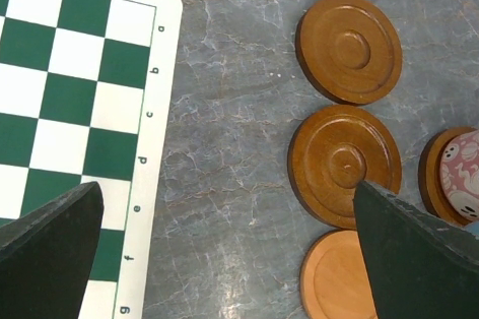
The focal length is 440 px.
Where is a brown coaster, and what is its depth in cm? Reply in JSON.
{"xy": [347, 40], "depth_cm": 41.8}
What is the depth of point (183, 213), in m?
0.344
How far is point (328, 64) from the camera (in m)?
0.402
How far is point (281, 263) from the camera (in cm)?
36.0
